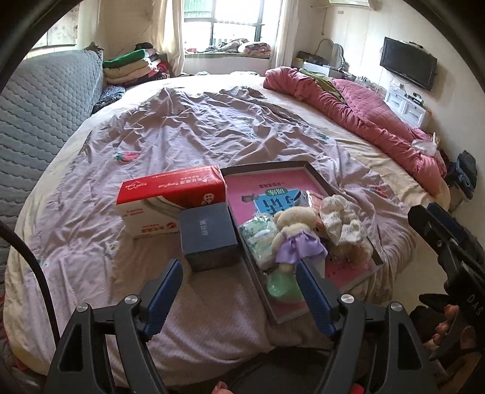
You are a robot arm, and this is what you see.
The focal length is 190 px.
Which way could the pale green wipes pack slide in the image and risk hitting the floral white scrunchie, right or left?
Right

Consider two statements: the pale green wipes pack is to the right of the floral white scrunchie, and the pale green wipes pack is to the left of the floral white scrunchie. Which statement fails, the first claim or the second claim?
The first claim

